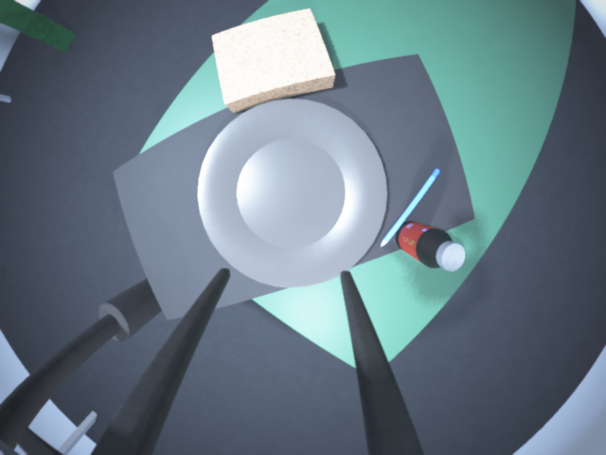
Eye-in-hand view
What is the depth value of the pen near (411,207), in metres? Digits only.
0.33
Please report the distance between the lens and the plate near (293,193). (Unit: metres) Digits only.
0.34
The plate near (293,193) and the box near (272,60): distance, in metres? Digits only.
0.19
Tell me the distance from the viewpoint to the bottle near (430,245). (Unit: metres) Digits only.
0.25
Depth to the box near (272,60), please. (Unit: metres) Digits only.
0.27
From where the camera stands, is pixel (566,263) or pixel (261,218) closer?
pixel (261,218)
